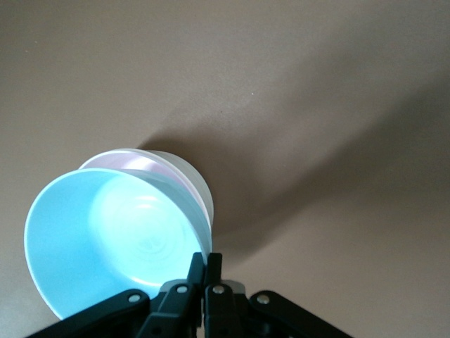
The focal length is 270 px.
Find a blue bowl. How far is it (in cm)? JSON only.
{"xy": [108, 232], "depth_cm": 20.2}
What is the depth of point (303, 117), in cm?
20.3
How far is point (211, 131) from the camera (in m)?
0.22
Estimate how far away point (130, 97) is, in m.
0.23
